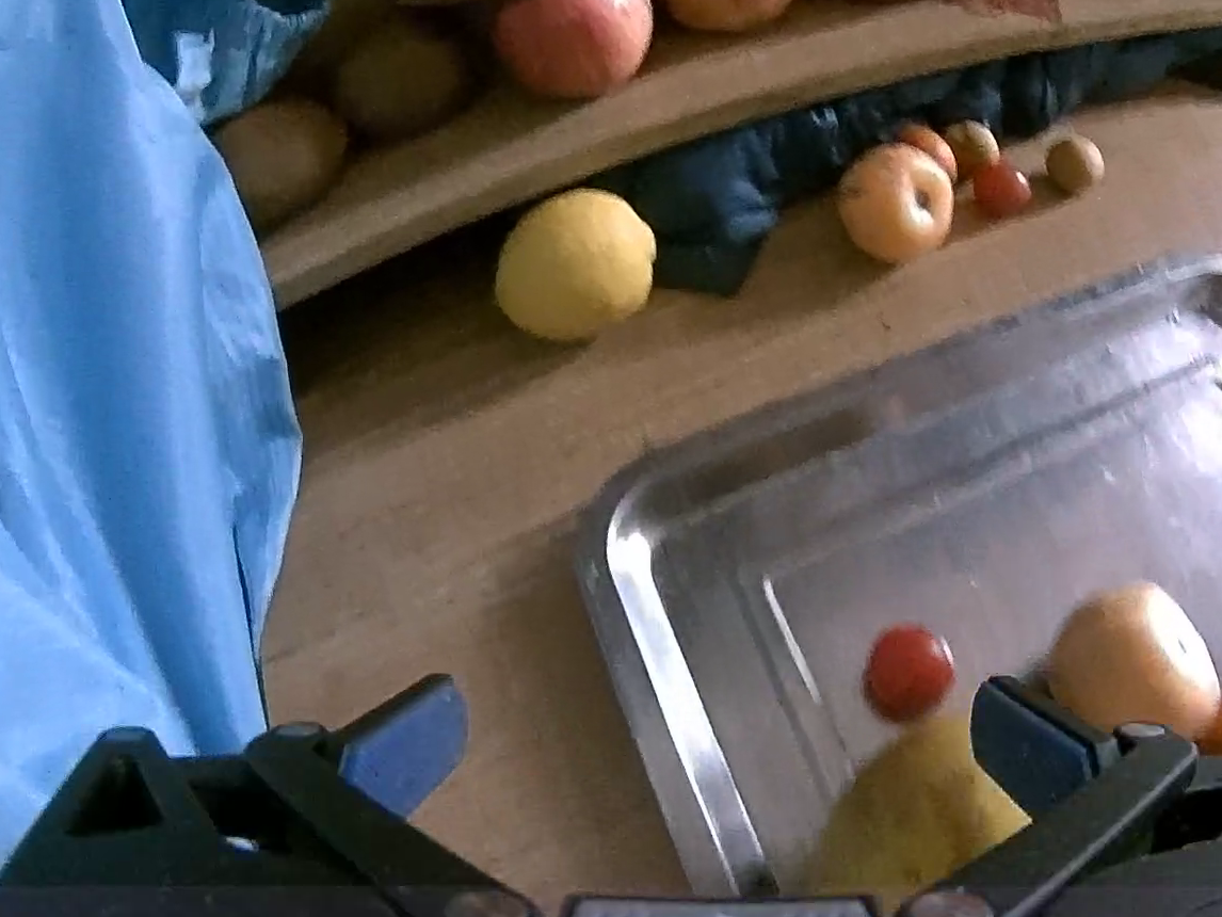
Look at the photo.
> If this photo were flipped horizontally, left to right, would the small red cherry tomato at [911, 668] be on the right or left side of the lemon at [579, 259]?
left
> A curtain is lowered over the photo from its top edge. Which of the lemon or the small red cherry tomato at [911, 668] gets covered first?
the lemon
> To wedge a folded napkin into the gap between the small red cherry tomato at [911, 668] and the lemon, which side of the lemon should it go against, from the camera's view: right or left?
right
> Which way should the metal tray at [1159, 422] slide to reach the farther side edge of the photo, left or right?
left
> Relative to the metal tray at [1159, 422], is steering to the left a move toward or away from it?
away from
